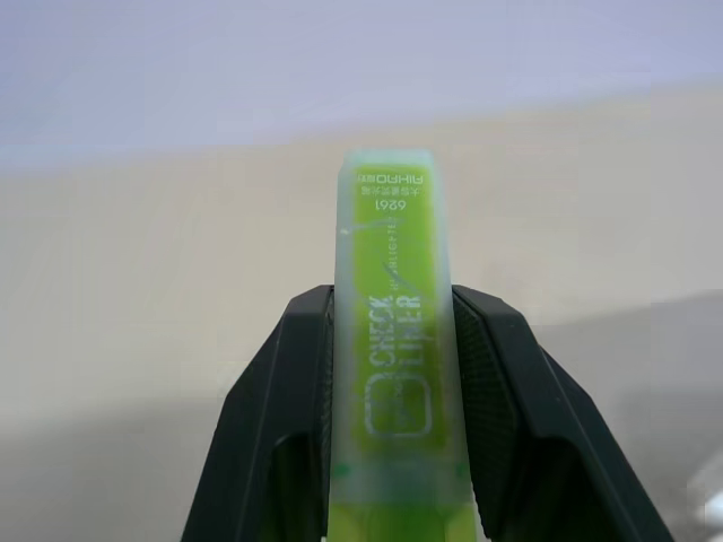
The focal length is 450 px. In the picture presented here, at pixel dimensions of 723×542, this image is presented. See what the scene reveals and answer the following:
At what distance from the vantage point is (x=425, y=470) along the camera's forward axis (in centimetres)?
7.2

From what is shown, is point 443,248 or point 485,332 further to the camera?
point 443,248

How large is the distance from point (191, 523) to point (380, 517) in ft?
0.10

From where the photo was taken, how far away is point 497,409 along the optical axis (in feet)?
0.20

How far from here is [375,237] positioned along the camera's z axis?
3.70 inches

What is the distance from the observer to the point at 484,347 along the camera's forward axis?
0.07 metres

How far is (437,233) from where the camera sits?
97 millimetres

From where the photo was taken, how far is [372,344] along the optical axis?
0.266ft

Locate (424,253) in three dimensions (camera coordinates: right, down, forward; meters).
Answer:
(0.013, -0.004, 0.093)

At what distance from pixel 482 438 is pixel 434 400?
1.1 cm

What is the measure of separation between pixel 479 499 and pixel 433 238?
5.0 cm

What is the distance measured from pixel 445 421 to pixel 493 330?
18 millimetres

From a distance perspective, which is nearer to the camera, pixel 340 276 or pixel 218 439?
pixel 218 439

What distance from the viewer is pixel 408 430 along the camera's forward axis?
7.4 centimetres

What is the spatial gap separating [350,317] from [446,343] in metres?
0.02

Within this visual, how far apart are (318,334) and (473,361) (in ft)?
0.08

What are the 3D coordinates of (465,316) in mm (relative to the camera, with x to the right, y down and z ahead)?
(18, 8, 77)

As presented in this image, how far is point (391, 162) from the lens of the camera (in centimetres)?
10.8

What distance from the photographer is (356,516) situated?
0.07m

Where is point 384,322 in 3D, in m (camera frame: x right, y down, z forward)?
(0.004, 0.009, 0.084)
